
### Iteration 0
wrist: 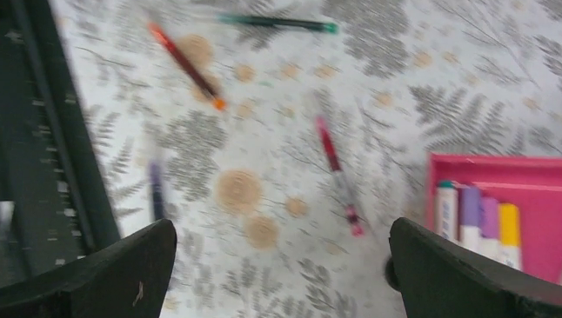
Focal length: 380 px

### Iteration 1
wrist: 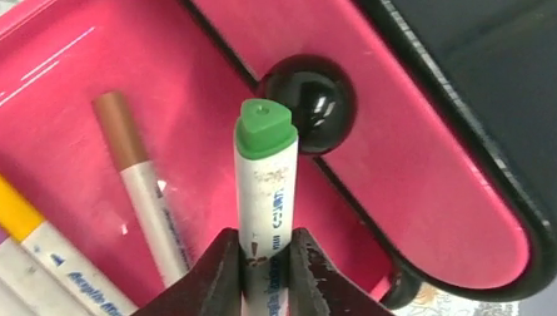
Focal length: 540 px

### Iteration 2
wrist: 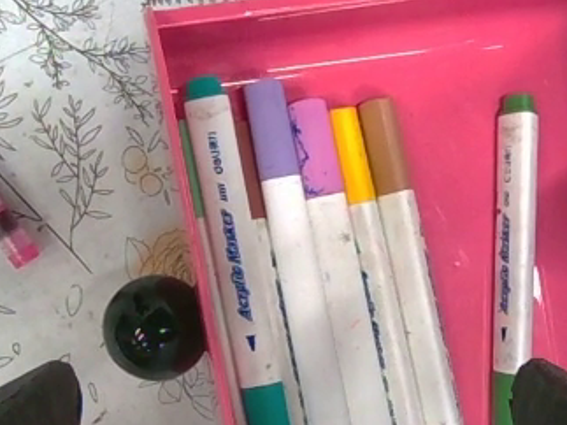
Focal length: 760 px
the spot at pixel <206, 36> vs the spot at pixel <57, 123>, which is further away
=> Between the spot at pixel <206, 36> and the spot at pixel <57, 123>, the object deeper in the scene is the spot at pixel <57, 123>.
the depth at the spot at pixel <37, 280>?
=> The depth of the spot at pixel <37, 280> is 0.258 m.
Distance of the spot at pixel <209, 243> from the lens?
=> In camera coordinates, the spot at pixel <209, 243> has a depth of 0.225 m.
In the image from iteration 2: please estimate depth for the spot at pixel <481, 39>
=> In camera coordinates, the spot at pixel <481, 39> has a depth of 0.256 m.
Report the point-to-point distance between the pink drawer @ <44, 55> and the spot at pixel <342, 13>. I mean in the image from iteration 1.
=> The actual distance between the pink drawer @ <44, 55> and the spot at pixel <342, 13> is close to 0.121 m.
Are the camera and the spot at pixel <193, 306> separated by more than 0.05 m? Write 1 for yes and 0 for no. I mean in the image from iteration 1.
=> 1
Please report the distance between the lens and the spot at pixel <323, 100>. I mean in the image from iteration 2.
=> The spot at pixel <323, 100> is at a depth of 0.240 m.
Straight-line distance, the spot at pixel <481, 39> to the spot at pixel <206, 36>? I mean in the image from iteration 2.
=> The distance of the spot at pixel <481, 39> from the spot at pixel <206, 36> is about 0.095 m.
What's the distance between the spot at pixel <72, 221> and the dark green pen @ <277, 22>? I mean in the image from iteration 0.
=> The distance of the spot at pixel <72, 221> from the dark green pen @ <277, 22> is about 0.267 m.
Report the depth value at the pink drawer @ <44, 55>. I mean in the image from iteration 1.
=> In camera coordinates, the pink drawer @ <44, 55> has a depth of 0.205 m.
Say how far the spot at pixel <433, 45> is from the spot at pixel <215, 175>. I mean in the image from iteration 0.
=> Between the spot at pixel <433, 45> and the spot at pixel <215, 175>, the distance is 0.248 m.
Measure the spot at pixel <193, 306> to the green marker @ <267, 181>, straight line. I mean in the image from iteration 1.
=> The estimated distance from the green marker @ <267, 181> to the spot at pixel <193, 306> is 0.033 m.
